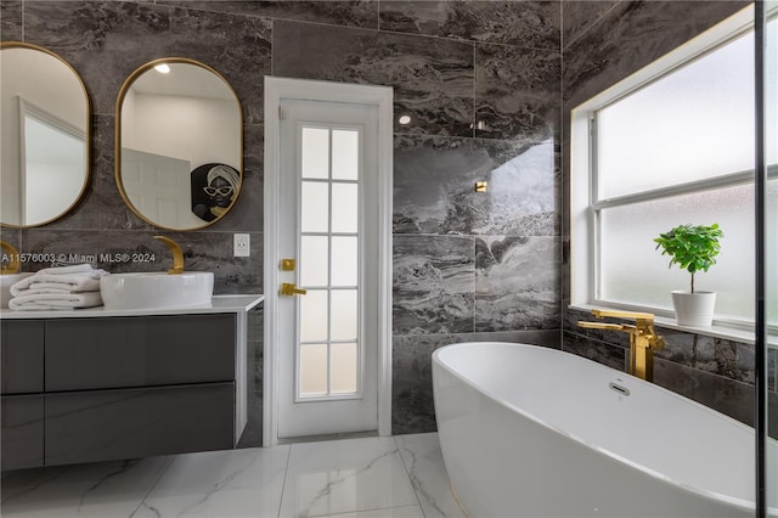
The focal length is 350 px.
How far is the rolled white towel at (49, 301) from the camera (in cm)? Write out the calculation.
Edges: (8, 303), (101, 300)
Real span ≈ 37.2 cm
Span in pixels = sqrt((101 - 8)^2 + (303 - 300)^2) = 93 px
Distance = focal length * real span / span in pixels = 350 * 37.2 / 93 = 140.0 cm
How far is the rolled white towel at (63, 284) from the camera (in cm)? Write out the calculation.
Edges: (12, 285), (100, 280)
Real span ≈ 35.9 cm
Span in pixels = sqrt((100 - 12)^2 + (285 - 280)^2) = 88 px
Distance = focal length * real span / span in pixels = 350 * 35.9 / 88 = 142.8 cm
